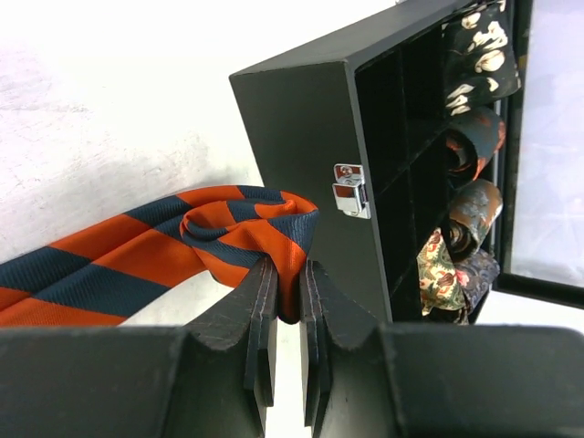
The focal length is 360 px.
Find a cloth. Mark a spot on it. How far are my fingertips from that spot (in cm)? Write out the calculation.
Where the fingertips would meet: at (283, 263), depth ≈ 14.9 cm
Cloth: at (96, 276), depth ≈ 14.9 cm
Ahead = object depth - fingertip depth = 14.9 - 14.9 = 0.0 cm
Right of the fingertips ≈ -7.8 cm
Down from the fingertips ≈ 0.6 cm
Total distance = sqrt(ahead^2 + right^2 + down^2) = sqrt(0.0^2 + (-7.8)^2 + 0.6^2) = 7.8 cm
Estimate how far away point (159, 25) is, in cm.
16.3
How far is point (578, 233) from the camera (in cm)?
39.3
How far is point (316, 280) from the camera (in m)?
0.112
